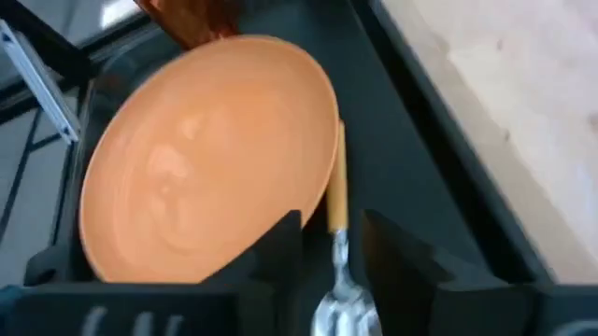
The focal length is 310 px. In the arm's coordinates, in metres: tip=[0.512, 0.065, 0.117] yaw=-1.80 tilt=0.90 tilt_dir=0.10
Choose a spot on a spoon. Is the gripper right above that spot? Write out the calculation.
Spoon: at (338, 245)
Where the gripper would land: (379, 271)
Offset right in the image ≈ -0.026 m
Offset up in the image ≈ 0.020 m
Image right, in the arm's axes = (cos(yaw), sin(yaw)) = (cos(-1.80), sin(-1.80)) = (-0.227, -0.974)
Image up, in the arm's axes = (-sin(yaw), cos(yaw)) = (0.974, -0.227)
Move = offset right · image right + offset up · image up = -0.026 · (-0.227, -0.974) + 0.020 · (0.974, -0.227) = (0.025, 0.021) m
Goal = tip + move = (0.512, 0.065) + (0.025, 0.021) = (0.537, 0.086) m
Length of the move = √(0.025² + 0.021²) = 0.033 m
Lined up (within 0.02 m)? 0.033 ≥ 0.02, so no
